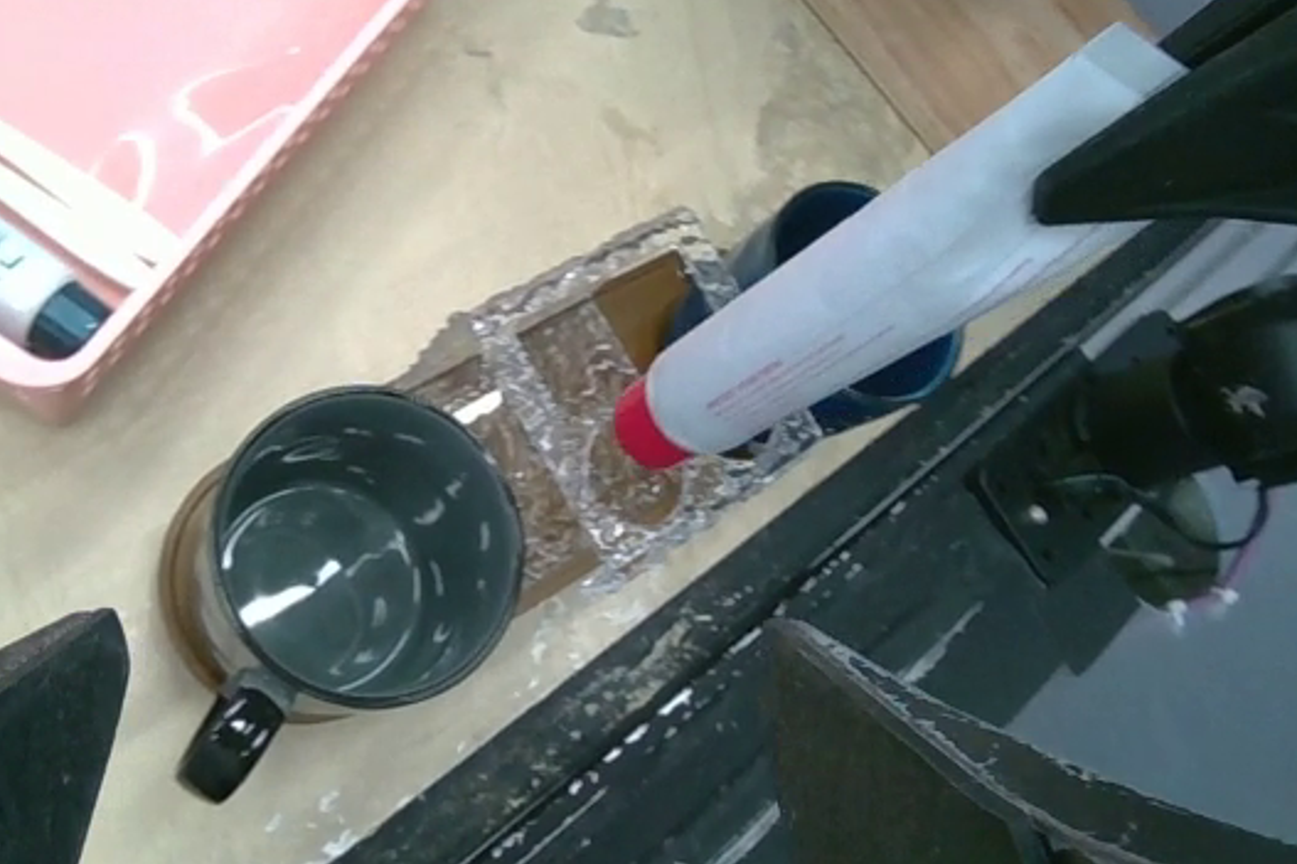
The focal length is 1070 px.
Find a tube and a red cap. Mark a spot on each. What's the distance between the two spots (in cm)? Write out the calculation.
Tube: at (943, 247), depth ≈ 20.6 cm
Red cap: at (641, 441), depth ≈ 29.3 cm
Gap across the image ≈ 5.9 cm
Depth gap = 29.3 − 20.6 = 8.7 cm
Straight-line distance = √(gap across the image² + depth gap²) = √(5.9² + 8.7²) = 10.5 cm
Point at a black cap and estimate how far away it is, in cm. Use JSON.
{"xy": [67, 318], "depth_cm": 36.2}
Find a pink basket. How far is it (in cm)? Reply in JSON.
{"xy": [153, 6], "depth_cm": 43.5}
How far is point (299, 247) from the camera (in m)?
0.434
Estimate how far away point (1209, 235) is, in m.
0.661
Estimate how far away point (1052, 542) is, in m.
0.534
